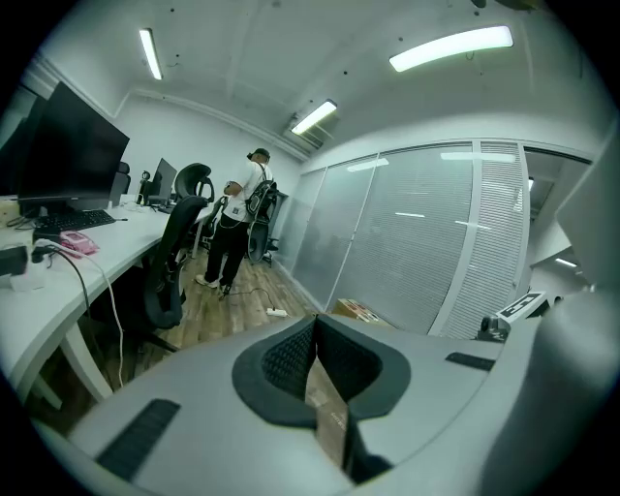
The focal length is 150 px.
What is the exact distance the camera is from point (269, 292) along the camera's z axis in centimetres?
203.6

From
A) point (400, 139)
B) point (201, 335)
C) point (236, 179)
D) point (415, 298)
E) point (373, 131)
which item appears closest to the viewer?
point (201, 335)

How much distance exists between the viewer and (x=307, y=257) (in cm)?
253.4

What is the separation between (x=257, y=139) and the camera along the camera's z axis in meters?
2.857

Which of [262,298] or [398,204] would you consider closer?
[398,204]

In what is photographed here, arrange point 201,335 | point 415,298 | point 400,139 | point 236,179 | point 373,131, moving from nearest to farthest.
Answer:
point 201,335
point 415,298
point 236,179
point 400,139
point 373,131

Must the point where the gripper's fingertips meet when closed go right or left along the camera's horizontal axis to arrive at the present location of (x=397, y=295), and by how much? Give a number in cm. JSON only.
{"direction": "right", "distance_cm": 81.6}

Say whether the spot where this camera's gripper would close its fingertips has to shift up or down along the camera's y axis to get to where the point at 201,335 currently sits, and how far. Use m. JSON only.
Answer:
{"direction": "down", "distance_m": 0.631}

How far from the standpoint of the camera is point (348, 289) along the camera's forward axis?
5.655 ft

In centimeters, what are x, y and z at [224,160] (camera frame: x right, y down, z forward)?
(-191.8, -192.4, 265.7)

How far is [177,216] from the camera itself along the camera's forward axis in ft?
1.243

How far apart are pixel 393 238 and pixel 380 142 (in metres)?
1.481

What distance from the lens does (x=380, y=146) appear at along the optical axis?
1.736 meters

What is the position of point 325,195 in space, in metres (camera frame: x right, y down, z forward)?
(0.255, -0.938, 2.516)

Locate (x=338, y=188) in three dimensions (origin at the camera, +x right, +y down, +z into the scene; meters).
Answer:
(0.440, -0.972, 2.277)

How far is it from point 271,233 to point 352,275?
2.994 metres

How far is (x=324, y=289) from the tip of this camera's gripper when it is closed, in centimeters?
201.6

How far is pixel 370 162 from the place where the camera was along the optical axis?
1837 mm

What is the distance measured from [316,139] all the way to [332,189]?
5.381 feet

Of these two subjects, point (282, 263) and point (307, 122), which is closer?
point (307, 122)

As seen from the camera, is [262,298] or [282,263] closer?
[262,298]

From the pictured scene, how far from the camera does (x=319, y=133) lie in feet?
9.460

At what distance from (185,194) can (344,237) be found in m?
1.784

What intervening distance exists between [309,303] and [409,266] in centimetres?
147.9

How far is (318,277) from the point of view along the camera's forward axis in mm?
2203

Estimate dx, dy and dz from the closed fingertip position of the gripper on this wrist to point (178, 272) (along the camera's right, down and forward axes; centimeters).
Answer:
(-66.3, 7.0, 46.1)

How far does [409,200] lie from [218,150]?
12.000 feet
